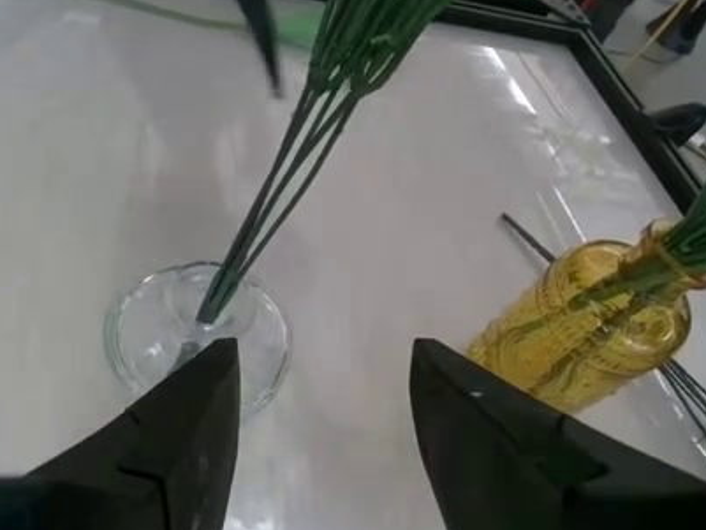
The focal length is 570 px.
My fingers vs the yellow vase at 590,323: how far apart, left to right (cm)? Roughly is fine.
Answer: right by 13 centimetres
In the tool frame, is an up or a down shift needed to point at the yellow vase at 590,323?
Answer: down
